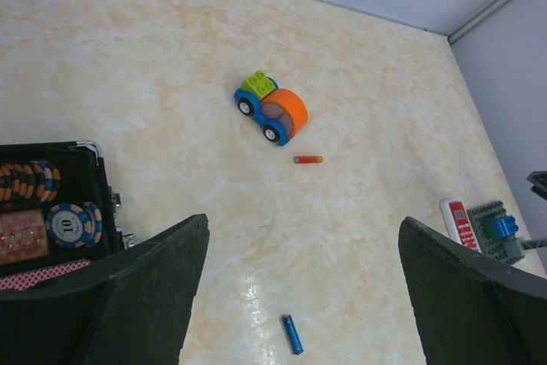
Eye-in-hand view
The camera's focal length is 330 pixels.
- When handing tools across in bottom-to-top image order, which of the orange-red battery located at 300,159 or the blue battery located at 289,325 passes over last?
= the orange-red battery
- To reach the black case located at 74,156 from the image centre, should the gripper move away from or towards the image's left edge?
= towards
